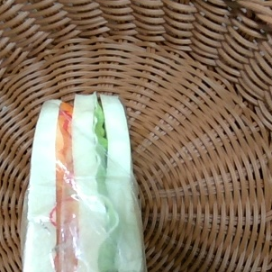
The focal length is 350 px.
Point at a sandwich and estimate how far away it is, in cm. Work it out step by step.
Position in the image: (84, 242)
Edge pixels: (22, 233), (142, 239)
Size in the image = √((142 − 22)² + (239 − 233)²) = 120 px
Real size ≈ 5.4 cm
Depth = focal length × real size / size in the image = 350 × 5.4 / 120 = 15.8 cm
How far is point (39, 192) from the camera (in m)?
0.16
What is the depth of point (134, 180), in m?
0.17
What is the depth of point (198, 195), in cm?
21.9
